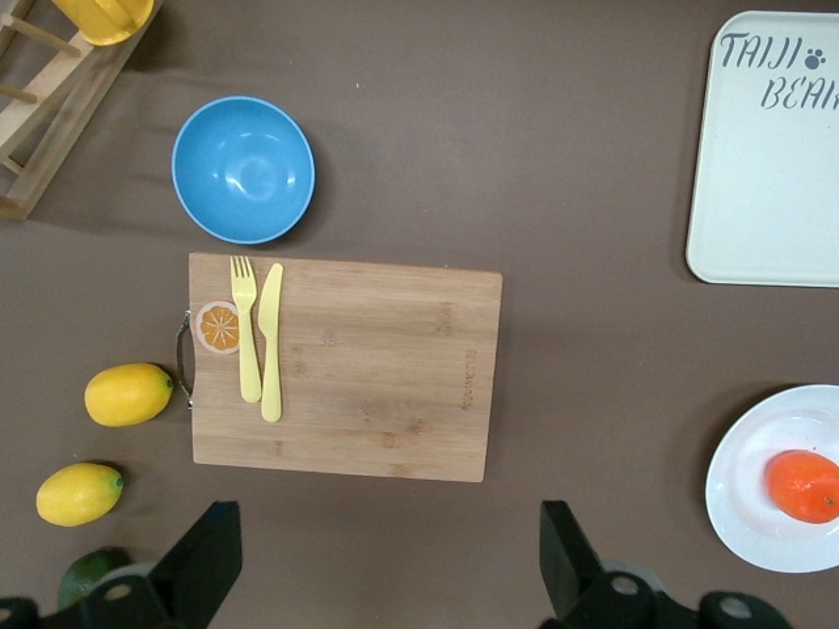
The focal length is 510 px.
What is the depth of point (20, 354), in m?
0.558
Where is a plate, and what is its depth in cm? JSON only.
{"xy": [753, 484], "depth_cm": 58.2}
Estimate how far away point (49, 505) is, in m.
0.530
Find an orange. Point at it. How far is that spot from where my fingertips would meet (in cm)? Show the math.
Where the fingertips would meet: pixel (391, 512), depth ≈ 16.4 cm
Orange: pixel (804, 484), depth ≈ 54.8 cm
Ahead = object depth - fingertip depth = 54.8 - 16.4 = 38.4 cm
Right of the fingertips ≈ 42.5 cm
Down from the fingertips ≈ 11.6 cm
Total distance = √(ahead² + right² + down²) = √(38.4² + 42.5² + 11.6²) = 58.4 cm
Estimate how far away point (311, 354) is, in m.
0.546
